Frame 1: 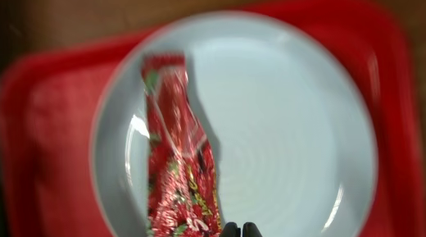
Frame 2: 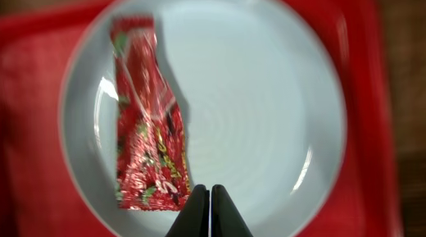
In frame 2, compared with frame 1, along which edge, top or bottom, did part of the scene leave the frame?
top
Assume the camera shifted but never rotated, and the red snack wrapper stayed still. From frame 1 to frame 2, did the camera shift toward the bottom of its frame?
yes
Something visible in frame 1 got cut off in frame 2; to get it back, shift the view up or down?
up
